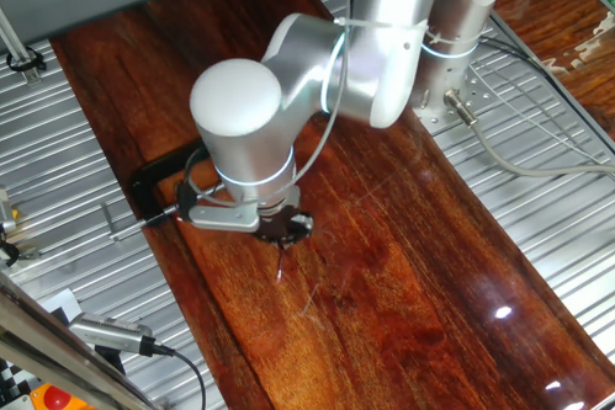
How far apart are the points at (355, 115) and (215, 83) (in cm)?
17.5
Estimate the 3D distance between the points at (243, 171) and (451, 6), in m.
0.553
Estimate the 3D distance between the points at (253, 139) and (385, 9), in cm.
19.3
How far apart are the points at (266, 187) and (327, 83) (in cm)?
14.5
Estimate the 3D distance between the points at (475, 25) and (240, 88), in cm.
62.7
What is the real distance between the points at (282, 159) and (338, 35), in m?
0.152
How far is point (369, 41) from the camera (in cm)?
60.5
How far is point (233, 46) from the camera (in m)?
0.566
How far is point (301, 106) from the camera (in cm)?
62.2
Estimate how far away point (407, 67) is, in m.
0.608
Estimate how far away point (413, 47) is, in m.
0.607
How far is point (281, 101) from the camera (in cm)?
58.2
